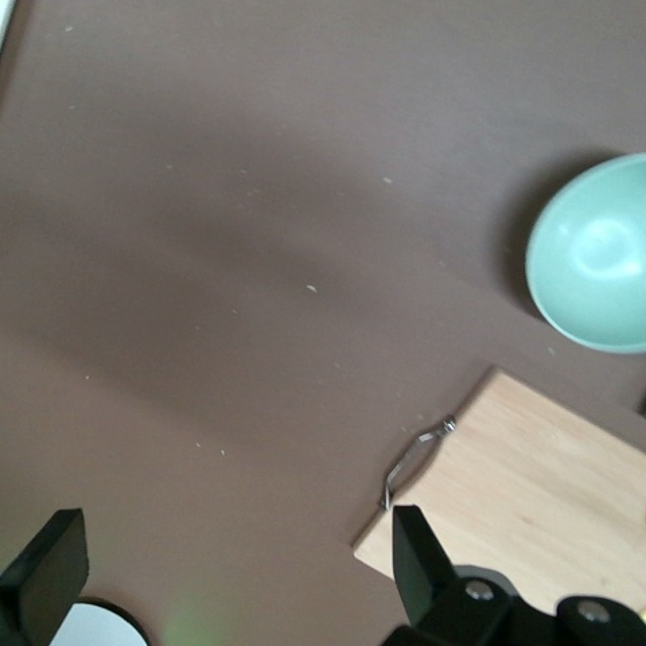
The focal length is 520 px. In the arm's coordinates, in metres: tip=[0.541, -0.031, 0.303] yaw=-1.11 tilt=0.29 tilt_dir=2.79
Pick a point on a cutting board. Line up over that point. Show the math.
Cutting board: pixel (530, 494)
Where the gripper would land: (332, 287)
Offset right in the picture ≈ 0.183 m
Offset up in the picture ≈ -0.181 m
Picture right, in the arm's axes = (cos(yaw), sin(yaw)) = (cos(-1.11), sin(-1.11)) = (0.445, -0.896)
Picture up, in the arm's axes = (-sin(yaw), cos(yaw)) = (0.896, 0.445)
Move = offset right × picture right + offset up × picture up = 0.183 × (0.445, -0.896) + (-0.181) × (0.896, 0.445) = (-0.081, -0.245) m
Target = tip + move = (0.541, -0.031) + (-0.081, -0.245) = (0.460, -0.276) m
Length of the move = √((-0.081)² + (-0.245)²) = 0.258 m
Lined up before the move (within 0.02 m)? 0.258 ≥ 0.02, so no
